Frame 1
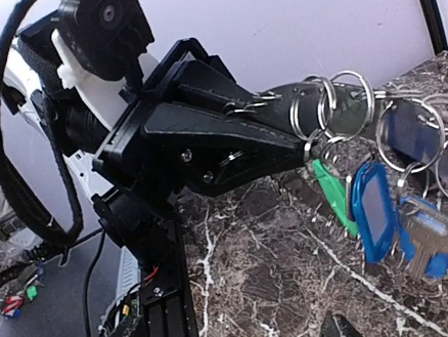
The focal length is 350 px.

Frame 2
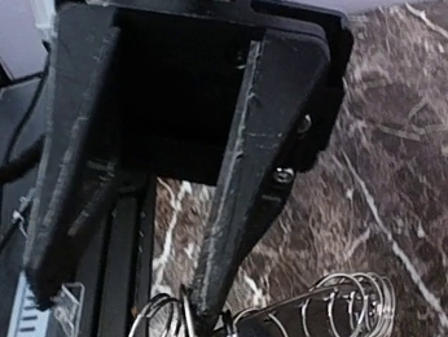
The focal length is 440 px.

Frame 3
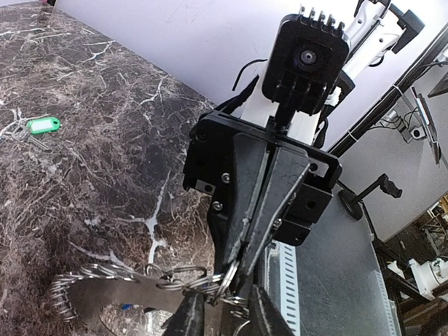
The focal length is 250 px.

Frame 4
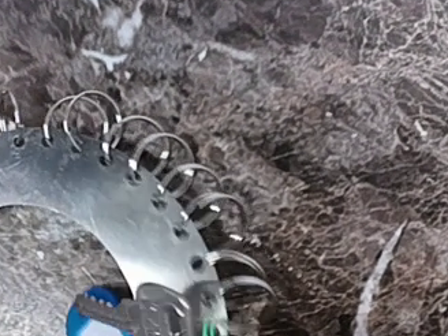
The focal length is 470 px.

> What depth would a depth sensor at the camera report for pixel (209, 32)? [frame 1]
about 63.5 cm
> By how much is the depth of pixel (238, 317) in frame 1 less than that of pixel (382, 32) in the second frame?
13.4 cm
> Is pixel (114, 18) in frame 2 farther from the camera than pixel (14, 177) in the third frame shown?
no
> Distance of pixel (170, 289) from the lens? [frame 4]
about 14.4 cm
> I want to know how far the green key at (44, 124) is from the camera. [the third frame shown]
about 25.9 cm
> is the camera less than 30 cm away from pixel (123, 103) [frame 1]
yes
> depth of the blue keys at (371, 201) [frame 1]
about 9.9 cm
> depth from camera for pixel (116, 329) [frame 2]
about 32.4 cm
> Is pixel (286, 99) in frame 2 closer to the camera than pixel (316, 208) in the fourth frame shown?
yes
